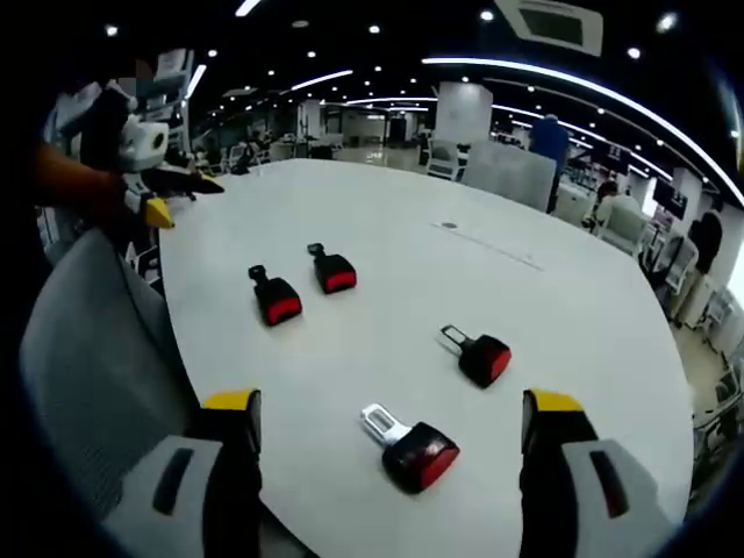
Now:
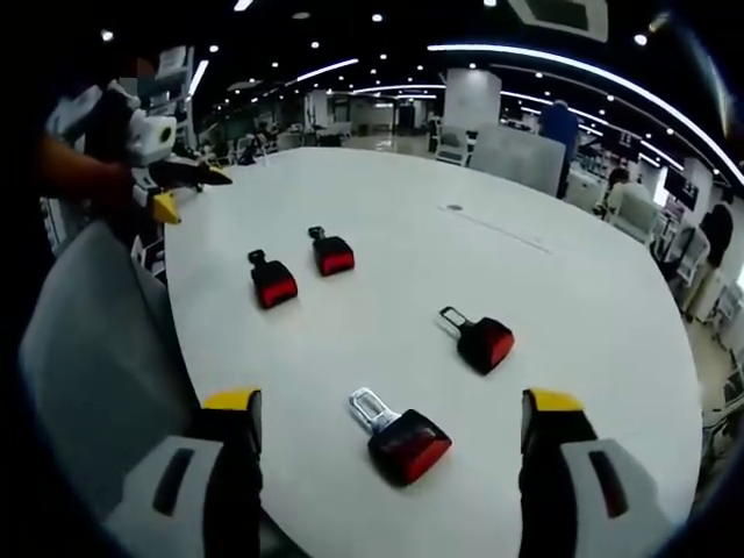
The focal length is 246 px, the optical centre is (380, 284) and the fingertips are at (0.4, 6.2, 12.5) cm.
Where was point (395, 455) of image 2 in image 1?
[410, 466]
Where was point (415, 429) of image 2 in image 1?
[426, 440]
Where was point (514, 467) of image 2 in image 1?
[515, 471]
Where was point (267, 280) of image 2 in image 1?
[272, 298]
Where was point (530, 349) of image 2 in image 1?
[526, 363]
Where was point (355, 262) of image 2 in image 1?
[357, 280]
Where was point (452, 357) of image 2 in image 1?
[454, 372]
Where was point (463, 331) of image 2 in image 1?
[464, 348]
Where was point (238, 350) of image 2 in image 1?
[245, 366]
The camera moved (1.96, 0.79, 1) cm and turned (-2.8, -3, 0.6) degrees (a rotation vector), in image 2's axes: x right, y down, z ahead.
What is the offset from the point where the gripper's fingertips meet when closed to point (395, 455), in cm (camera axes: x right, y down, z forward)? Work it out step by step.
In image 1: (410, 466)
Lens distortion: too large to triangulate
Estimated depth ≈ 13.7 cm
Right of the camera ≈ 1.0 cm
Down from the camera ≈ 11.6 cm
From the fingertips = (right, down, depth) - fingertips = (1.0, 11.6, 13.7) - (0.4, 6.2, 12.5) = (0.6, 5.4, 1.2) cm
Between the fingers? no
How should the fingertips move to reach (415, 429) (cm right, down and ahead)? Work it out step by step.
In image 1: (426, 440)
Lens distortion: too large to triangulate
Estimated depth ≈ 15.2 cm
Right of the camera ≈ 2.5 cm
Down from the camera ≈ 10.3 cm
From the fingertips = (right, down, depth) - fingertips = (2.5, 10.3, 15.2) - (0.4, 6.2, 12.5) = (2.1, 4.1, 2.7) cm
Between the fingers? no
